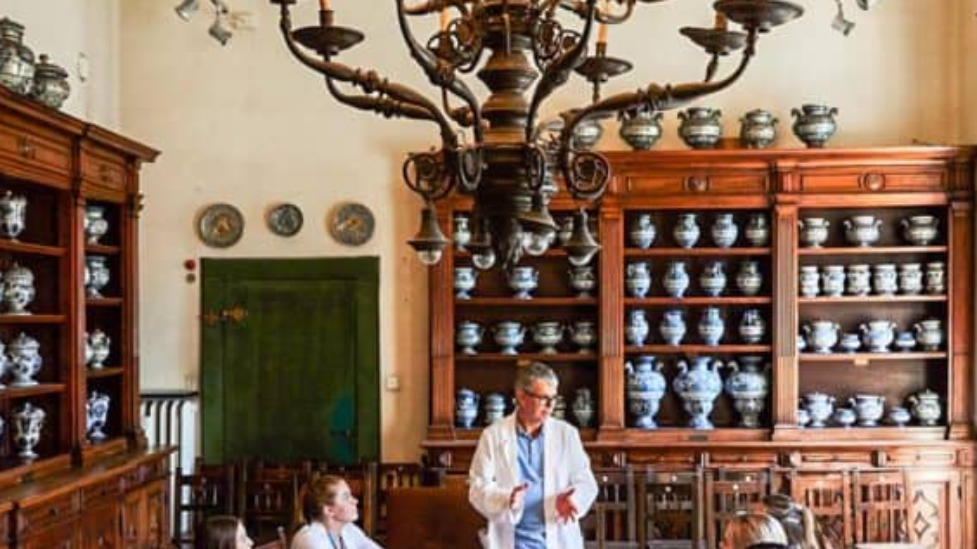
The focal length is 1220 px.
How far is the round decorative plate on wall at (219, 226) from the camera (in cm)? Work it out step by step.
Edge pixels: (195, 225), (245, 225)
True span ~ 31.2 cm
Apparent span = 245 - 195 = 50 px
Distance from the camera = focal length * true span / apparent span = 1220 * 31.2 / 50 = 761.3 cm
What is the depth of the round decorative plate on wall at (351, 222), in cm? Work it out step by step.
Edge pixels: (327, 224), (375, 224)
True span ~ 29.9 cm
Apparent span = 375 - 327 = 48 px
Distance from the camera = focal length * true span / apparent span = 1220 * 29.9 / 48 = 760.0 cm
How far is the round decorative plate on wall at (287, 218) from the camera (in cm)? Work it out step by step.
Edge pixels: (265, 220), (304, 220)
True span ~ 24.4 cm
Apparent span = 304 - 265 = 39 px
Distance from the camera = focal length * true span / apparent span = 1220 * 24.4 / 39 = 763.3 cm
